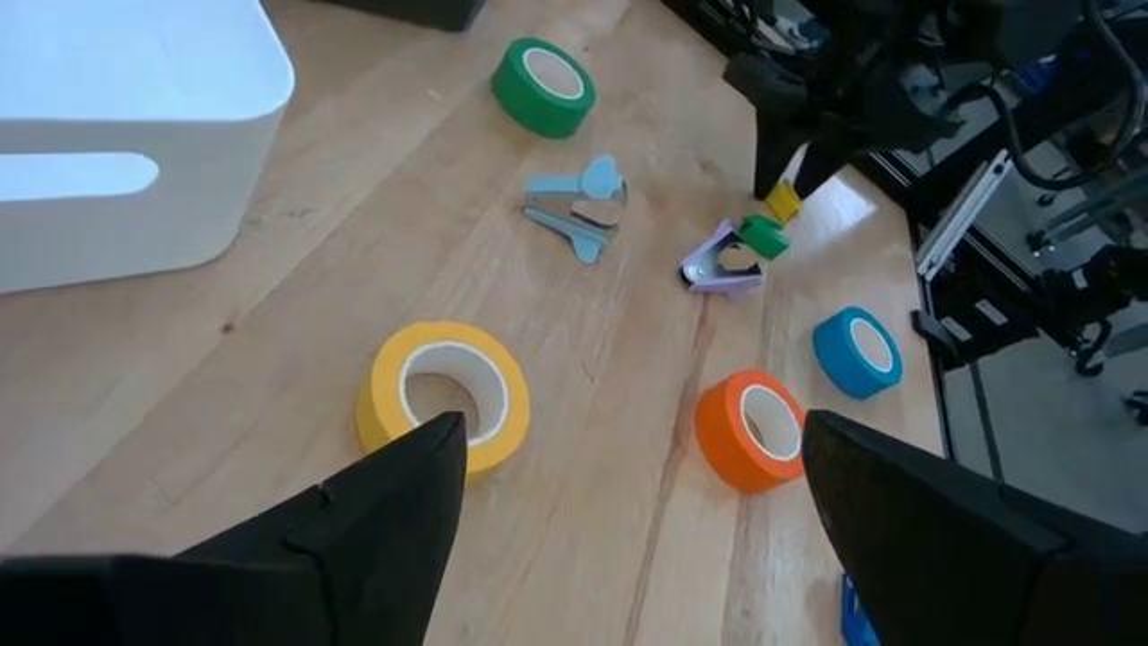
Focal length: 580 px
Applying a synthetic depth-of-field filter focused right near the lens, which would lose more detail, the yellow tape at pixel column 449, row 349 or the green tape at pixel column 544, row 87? the green tape
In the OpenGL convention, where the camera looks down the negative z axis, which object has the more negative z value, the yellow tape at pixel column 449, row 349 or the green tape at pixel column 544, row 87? the green tape
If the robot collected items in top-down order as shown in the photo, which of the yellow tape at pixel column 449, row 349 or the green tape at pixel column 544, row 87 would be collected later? the yellow tape
